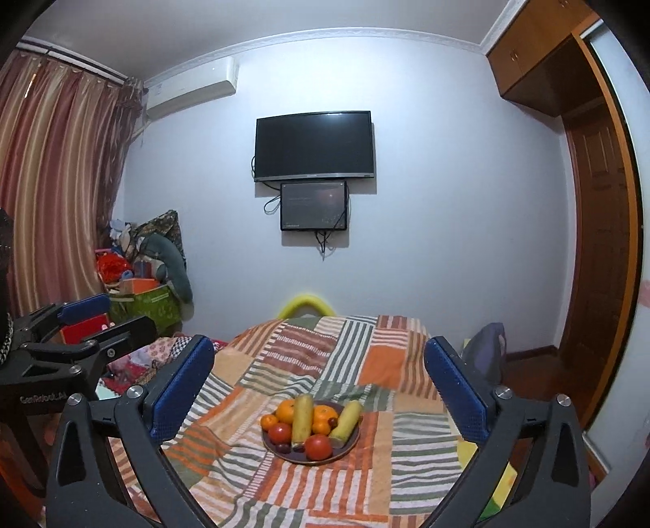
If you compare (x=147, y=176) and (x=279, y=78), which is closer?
(x=279, y=78)

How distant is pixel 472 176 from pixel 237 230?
1.597 metres

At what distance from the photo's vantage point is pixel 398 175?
4.584 feet

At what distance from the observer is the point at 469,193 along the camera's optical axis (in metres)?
1.341

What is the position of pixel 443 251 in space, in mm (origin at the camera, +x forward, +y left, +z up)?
(1425, -787, 113)

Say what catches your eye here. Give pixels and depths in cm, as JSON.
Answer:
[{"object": "plate", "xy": [353, 444], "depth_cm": 37.3}]

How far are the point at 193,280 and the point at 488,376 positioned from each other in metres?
2.093

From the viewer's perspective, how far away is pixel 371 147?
1.337 metres

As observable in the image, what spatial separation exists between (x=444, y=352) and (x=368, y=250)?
1423 millimetres

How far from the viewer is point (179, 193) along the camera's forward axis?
1.608m

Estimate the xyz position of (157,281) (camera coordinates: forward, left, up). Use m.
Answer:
(1.495, 1.111, -0.086)

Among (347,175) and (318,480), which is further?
(347,175)

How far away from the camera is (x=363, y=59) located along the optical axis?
50.48 inches

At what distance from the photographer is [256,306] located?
1.651 metres

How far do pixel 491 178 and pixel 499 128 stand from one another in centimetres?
43.2

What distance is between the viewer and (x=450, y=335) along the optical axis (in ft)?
4.910

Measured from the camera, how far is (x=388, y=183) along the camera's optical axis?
4.644 feet

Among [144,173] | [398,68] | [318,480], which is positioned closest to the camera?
[318,480]
